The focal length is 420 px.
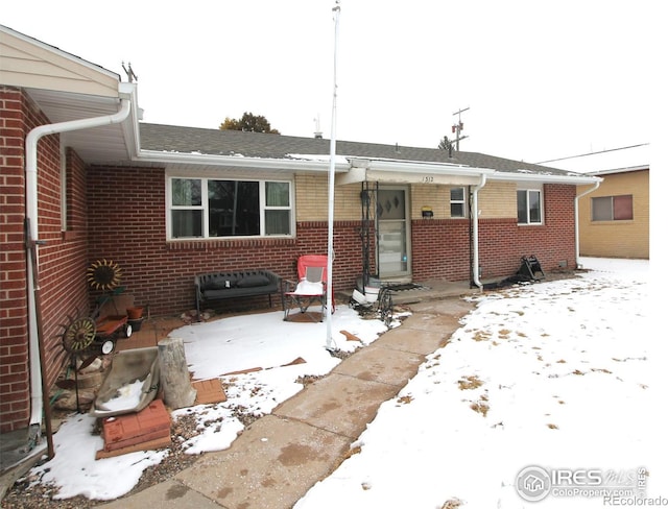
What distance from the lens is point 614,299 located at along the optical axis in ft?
25.8

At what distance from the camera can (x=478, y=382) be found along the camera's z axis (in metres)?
4.03

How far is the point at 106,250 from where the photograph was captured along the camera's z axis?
704 cm

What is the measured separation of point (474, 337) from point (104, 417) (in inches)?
176

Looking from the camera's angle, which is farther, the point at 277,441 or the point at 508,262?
the point at 508,262

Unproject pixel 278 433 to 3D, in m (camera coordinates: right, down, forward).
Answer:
(-0.45, 1.45, 3.37)

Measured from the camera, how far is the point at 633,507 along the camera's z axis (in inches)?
79.1

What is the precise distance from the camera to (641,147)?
1842cm

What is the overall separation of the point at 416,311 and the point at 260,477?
536 centimetres

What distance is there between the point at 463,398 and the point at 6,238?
390cm

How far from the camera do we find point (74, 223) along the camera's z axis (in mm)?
5609

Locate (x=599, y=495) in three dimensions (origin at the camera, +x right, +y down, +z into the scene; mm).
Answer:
(1402, 1275, 2195)

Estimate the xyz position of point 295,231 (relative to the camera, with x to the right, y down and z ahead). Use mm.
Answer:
(-779, -480, 8508)

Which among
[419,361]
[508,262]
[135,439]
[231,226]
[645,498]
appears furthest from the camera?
[508,262]

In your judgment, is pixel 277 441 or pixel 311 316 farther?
pixel 311 316

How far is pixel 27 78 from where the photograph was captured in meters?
3.14

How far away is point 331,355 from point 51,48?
4096mm

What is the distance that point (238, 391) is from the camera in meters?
4.14

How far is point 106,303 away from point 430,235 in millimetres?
6955

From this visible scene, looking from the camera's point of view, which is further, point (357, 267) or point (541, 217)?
point (541, 217)

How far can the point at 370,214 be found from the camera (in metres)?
9.32

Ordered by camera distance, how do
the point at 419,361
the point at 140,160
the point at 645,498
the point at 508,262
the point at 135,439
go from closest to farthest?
the point at 645,498
the point at 135,439
the point at 419,361
the point at 140,160
the point at 508,262

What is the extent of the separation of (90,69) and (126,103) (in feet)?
1.22
